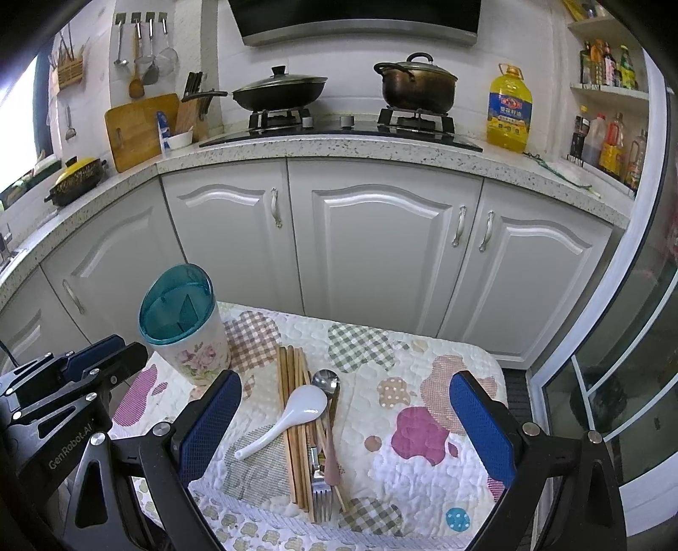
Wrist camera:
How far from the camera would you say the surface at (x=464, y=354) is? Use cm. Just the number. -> 38
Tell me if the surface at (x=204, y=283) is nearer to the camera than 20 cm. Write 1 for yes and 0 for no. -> 0
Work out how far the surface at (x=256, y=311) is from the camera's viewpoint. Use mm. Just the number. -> 454
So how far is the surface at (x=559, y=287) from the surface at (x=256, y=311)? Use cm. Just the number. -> 80
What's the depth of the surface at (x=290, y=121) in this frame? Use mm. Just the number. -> 703
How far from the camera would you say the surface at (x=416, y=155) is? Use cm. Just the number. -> 45
